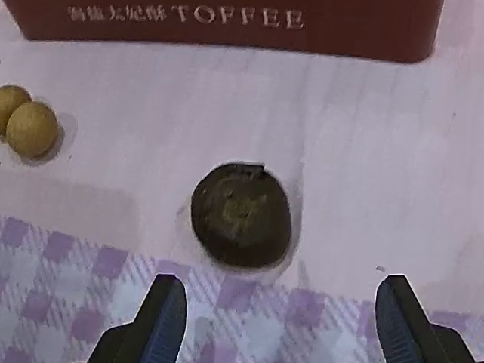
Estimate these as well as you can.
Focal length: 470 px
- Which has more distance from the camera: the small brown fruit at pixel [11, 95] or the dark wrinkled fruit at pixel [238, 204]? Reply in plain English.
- The small brown fruit is further.
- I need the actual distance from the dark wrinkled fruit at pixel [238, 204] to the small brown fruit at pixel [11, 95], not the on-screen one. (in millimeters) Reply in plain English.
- That's roughly 127 millimetres.
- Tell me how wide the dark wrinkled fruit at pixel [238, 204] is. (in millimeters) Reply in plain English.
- Something like 34 millimetres.
